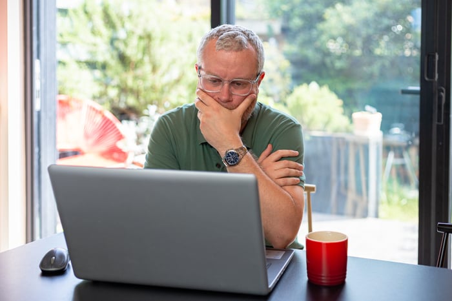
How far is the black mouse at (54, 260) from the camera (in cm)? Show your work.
Endpoints: (39, 262), (69, 262)
Actual span ≈ 5.8 cm
Apparent span = 69 - 39 = 30 px
Focal length ≈ 930 px
Depth = focal length * actual span / apparent span = 930 * 5.8 / 30 = 179.8 cm
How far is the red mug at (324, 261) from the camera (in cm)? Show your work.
Endpoints: (326, 230), (326, 286)
Actual span ≈ 10.3 cm
Apparent span = 286 - 230 = 56 px
Depth = focal length * actual span / apparent span = 930 * 10.3 / 56 = 171.1 cm
